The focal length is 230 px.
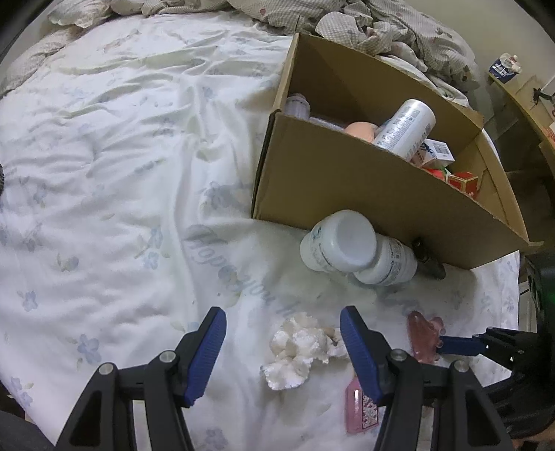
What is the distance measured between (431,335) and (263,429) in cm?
15.9

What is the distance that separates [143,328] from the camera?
0.386 ft

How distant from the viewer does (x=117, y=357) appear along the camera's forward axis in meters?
0.103

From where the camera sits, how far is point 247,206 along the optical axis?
0.171m

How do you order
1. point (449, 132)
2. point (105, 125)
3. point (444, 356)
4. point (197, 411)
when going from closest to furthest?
1. point (197, 411)
2. point (444, 356)
3. point (105, 125)
4. point (449, 132)

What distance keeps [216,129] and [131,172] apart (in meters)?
0.090

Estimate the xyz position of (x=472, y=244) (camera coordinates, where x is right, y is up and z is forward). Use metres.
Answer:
(0.177, -0.012, 0.150)

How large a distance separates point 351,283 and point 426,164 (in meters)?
0.154

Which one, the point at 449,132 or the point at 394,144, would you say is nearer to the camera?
the point at 394,144

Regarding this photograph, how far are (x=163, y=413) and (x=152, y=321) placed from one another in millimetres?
93

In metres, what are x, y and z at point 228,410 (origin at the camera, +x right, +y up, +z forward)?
(-0.031, -0.113, 0.104)

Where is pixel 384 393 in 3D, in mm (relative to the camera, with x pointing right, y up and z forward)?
(35, -54, 53)

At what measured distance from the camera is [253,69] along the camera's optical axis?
10.66 inches

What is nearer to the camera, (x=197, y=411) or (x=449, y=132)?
(x=197, y=411)

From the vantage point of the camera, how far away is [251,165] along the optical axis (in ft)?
0.612

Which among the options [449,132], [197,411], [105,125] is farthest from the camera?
[449,132]

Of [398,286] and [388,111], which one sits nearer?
[398,286]

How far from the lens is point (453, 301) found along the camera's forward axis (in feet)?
0.585

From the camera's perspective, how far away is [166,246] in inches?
5.73

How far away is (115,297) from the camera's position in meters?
0.122

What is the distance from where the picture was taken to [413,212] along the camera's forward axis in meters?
0.131

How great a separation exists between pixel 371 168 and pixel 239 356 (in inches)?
5.22

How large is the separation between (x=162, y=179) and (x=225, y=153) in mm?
58
